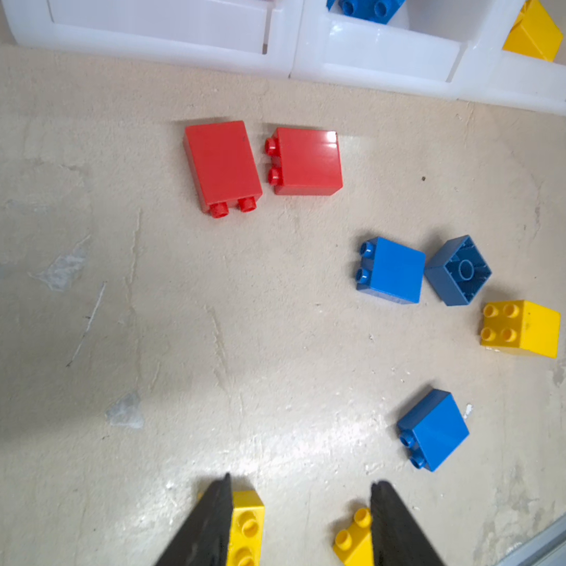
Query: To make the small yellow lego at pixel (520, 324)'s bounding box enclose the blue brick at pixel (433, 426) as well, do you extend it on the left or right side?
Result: left
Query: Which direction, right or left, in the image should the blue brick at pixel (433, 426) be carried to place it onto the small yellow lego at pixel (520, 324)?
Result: right
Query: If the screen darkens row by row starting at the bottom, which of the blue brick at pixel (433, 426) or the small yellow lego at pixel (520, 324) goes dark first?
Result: the blue brick
